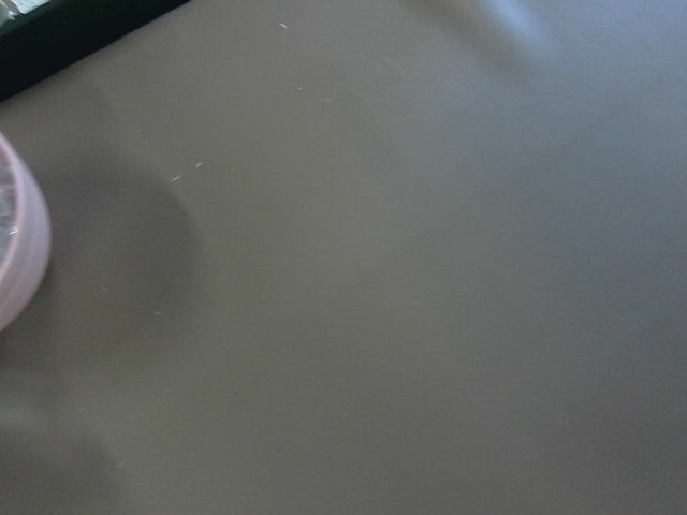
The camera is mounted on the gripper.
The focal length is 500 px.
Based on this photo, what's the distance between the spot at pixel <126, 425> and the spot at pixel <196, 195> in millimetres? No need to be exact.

186 millimetres

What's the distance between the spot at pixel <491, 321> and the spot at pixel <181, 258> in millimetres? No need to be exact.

251 millimetres

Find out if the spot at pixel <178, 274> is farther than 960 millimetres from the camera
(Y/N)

N

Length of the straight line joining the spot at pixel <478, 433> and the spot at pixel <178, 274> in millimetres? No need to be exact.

261 millimetres

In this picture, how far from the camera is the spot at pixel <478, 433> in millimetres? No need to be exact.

368 millimetres

